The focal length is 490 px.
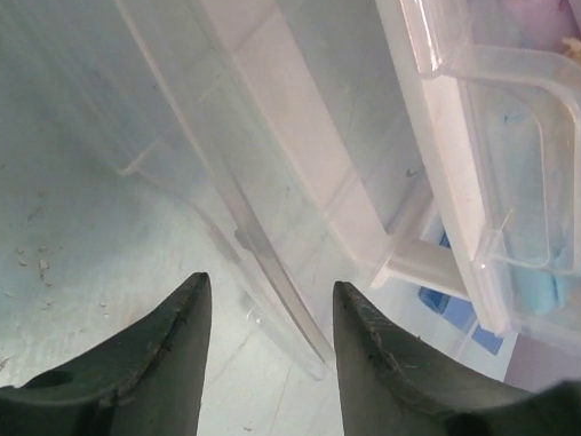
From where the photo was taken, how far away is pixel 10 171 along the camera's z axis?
121 mm

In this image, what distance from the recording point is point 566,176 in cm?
14.2

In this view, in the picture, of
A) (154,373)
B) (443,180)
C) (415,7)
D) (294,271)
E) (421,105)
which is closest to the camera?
(154,373)

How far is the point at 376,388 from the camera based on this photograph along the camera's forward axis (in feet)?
0.25

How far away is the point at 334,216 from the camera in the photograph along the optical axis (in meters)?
0.23

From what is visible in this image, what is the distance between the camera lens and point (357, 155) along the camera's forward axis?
235mm

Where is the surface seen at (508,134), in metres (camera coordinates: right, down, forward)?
(0.061, -0.023, 0.141)

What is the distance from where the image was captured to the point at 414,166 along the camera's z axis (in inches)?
11.06

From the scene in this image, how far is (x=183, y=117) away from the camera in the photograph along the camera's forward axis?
0.16 metres

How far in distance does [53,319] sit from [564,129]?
148 millimetres

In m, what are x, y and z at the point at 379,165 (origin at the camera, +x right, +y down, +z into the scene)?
(0.045, -0.027, 0.252)

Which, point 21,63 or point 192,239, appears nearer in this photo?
point 21,63

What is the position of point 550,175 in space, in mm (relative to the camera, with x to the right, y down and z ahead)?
(76, -12, 145)

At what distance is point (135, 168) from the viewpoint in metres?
0.15

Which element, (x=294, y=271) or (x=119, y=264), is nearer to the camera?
(x=119, y=264)

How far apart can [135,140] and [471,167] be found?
10.4cm

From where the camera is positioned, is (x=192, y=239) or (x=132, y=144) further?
(x=192, y=239)

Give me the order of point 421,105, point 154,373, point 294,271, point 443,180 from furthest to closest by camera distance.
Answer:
1. point 294,271
2. point 443,180
3. point 421,105
4. point 154,373

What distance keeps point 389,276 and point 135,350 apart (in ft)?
0.71

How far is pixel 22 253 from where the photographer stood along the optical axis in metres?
0.13

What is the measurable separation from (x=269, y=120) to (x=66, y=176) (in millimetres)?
79

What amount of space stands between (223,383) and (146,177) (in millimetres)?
97

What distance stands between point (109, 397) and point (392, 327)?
0.201 ft
